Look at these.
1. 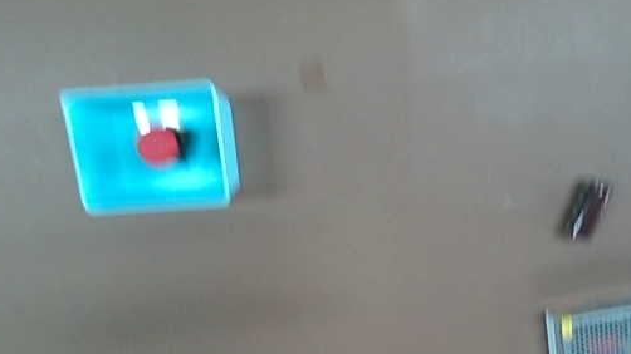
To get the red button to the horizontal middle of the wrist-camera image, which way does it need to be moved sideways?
right

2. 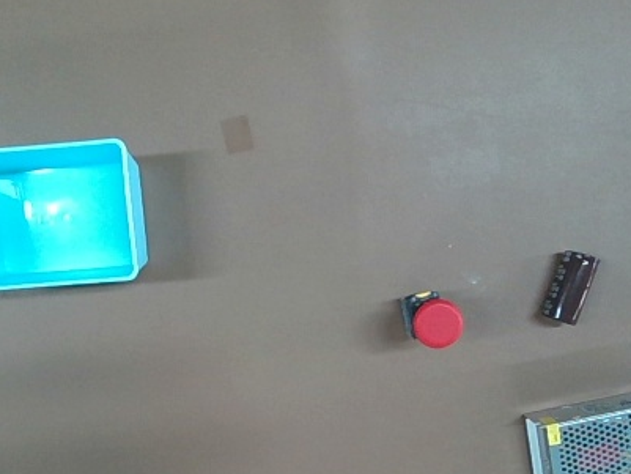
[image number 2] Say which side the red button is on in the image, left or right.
right

